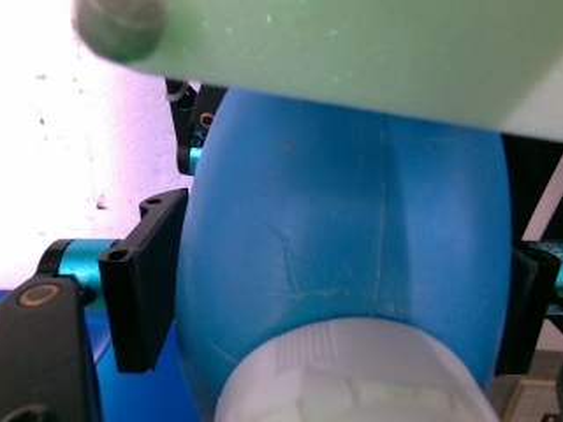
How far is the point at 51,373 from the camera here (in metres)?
0.051

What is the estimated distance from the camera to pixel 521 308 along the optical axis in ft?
0.272

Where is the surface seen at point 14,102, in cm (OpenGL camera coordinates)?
(-19.2, 7.8, -26.9)

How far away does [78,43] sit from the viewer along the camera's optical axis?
0.259 m

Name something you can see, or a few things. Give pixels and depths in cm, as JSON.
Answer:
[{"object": "white cap", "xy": [350, 377], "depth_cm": 5.1}, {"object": "bottle", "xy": [342, 211], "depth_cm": 6.3}]

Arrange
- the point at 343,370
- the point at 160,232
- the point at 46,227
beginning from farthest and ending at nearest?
the point at 46,227 → the point at 160,232 → the point at 343,370

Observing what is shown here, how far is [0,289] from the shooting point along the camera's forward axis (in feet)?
1.052

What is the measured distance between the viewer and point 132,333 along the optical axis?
0.080m

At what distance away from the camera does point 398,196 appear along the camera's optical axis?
63 millimetres

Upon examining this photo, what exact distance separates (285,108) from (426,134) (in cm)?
2.4

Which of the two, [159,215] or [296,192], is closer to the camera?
[296,192]

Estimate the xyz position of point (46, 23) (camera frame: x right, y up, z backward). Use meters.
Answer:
(-0.159, 0.127, -0.253)

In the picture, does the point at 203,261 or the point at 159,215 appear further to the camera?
the point at 159,215

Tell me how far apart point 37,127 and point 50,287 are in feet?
0.846

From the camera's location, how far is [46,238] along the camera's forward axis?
0.306m

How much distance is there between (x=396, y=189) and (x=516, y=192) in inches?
14.27

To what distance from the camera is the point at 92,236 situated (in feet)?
1.008
